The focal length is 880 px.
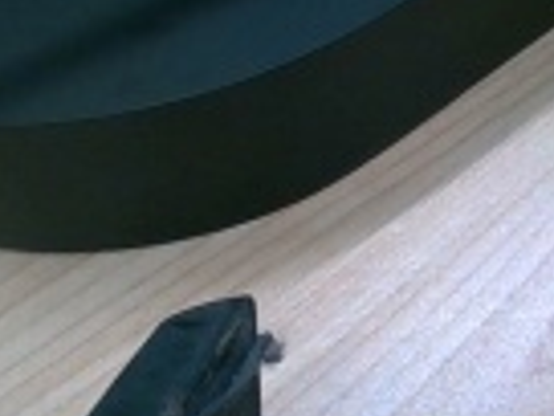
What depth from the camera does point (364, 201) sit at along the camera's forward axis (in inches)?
6.42

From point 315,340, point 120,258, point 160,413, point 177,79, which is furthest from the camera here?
point 177,79

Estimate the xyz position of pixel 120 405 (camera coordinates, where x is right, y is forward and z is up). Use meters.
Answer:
(-0.013, 0.077, -0.017)

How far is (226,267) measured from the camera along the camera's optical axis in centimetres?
15.8

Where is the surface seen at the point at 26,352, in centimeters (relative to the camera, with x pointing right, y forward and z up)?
(-4.1, 15.3, -2.5)

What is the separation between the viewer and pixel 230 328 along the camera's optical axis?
9.2 centimetres

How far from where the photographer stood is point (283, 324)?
148mm

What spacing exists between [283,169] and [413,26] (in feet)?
0.111

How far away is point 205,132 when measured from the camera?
14.9 cm

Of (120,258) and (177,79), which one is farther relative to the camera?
(177,79)

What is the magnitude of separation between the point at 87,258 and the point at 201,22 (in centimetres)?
6.7

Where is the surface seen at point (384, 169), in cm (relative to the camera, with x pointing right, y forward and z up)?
(2.1, 16.8, 0.7)

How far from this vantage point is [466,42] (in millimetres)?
170

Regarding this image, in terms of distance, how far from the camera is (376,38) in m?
0.154

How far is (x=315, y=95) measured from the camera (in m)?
0.153

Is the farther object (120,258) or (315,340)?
(120,258)

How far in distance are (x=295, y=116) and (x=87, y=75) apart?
0.065 metres

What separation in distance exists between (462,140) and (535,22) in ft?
0.109

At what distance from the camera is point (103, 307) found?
0.157 m

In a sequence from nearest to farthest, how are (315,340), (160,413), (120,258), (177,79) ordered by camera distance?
(160,413) < (315,340) < (120,258) < (177,79)

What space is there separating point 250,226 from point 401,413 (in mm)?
49

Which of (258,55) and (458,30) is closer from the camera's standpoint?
(458,30)

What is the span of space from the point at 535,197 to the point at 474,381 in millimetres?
40
